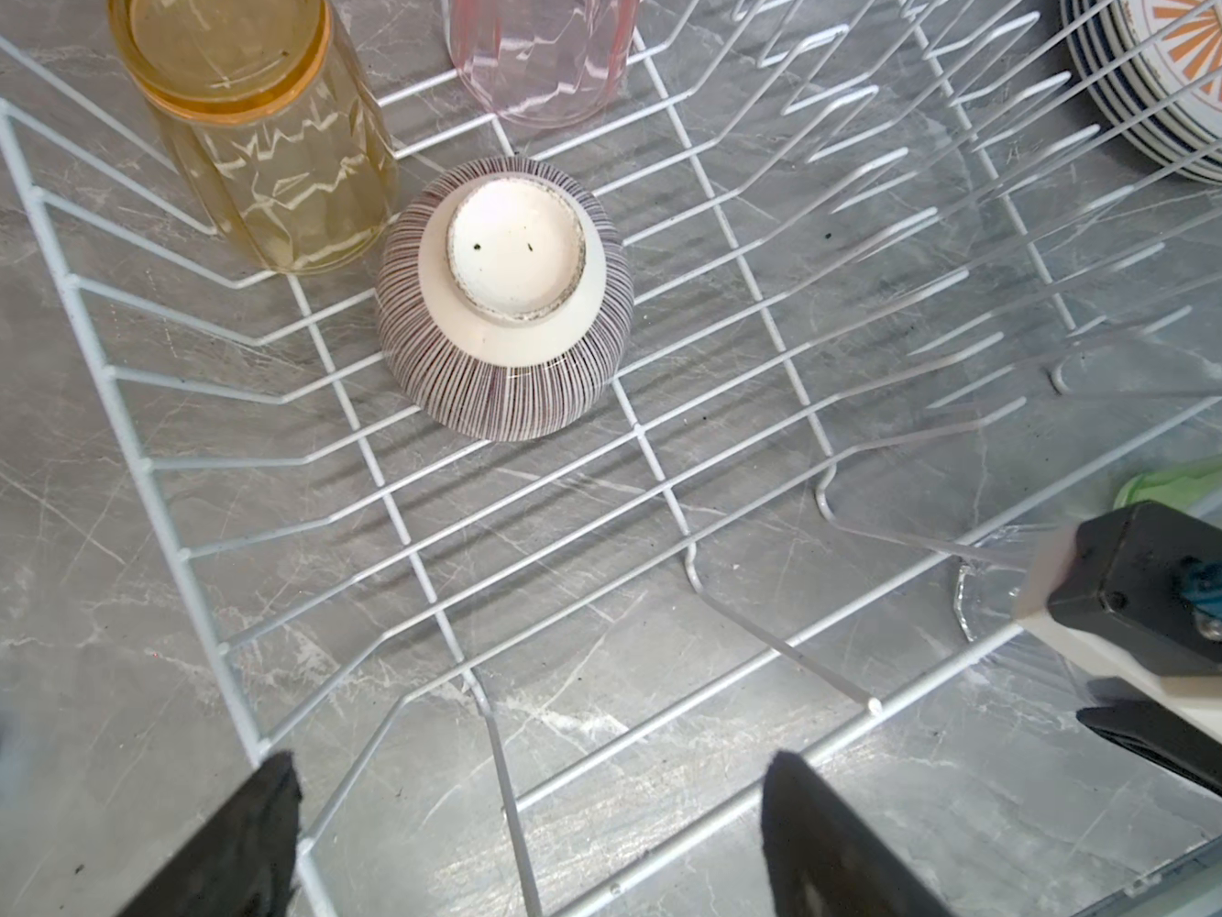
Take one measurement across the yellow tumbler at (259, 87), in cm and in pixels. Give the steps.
Real size ≈ 6.6 cm
Opposite edges: (160, 138), (348, 42)
Size in pixels = √((348 - 160)² + (138 - 42)²) = 211 px
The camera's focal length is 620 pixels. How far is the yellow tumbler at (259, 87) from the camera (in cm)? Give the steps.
Depth = focal length · real size / size in pixels = 620 · 6.6 / 211 = 19.4 cm
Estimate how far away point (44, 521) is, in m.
0.265
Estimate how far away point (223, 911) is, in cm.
7.1
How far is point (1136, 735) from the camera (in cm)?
21.5
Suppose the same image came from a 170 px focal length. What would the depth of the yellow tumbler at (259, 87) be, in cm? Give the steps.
Depth = focal length · real size / size in pixels = 170 · 6.6 / 211 = 5.3 cm
